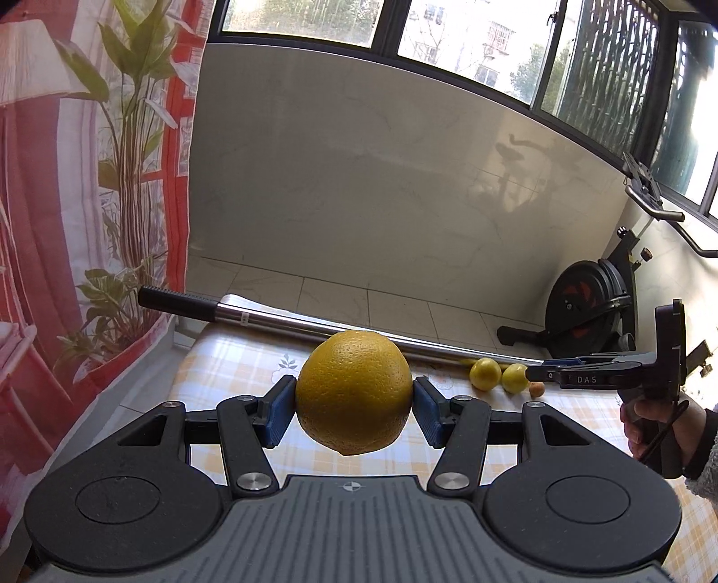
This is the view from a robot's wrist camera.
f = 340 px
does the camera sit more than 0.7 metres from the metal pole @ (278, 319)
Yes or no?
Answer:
no
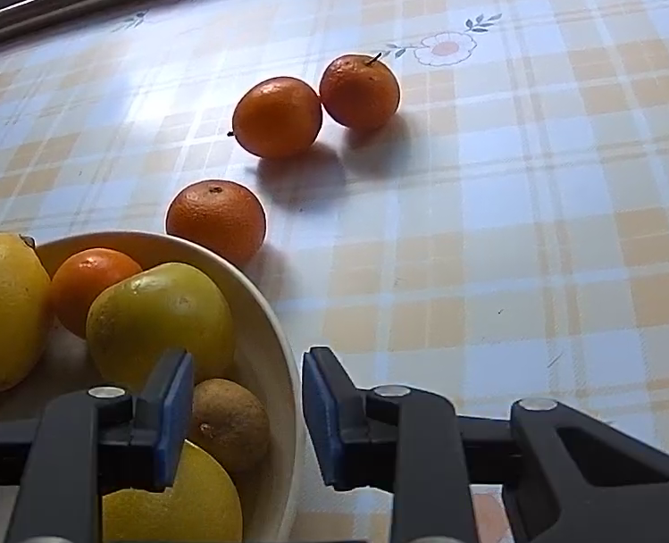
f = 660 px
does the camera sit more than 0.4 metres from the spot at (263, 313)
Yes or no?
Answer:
no
